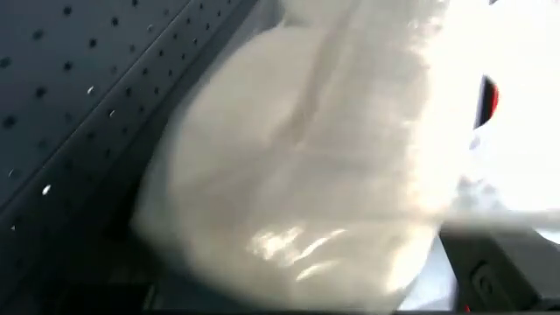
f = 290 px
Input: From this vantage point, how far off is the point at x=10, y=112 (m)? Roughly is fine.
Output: 0.19 metres
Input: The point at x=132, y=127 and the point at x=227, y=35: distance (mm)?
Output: 166 millimetres
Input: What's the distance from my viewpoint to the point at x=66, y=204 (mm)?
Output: 230 millimetres
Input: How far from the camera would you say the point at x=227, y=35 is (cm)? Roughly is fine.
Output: 35 centimetres
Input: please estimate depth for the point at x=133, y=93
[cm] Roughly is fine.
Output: 26 centimetres
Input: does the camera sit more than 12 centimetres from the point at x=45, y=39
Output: yep
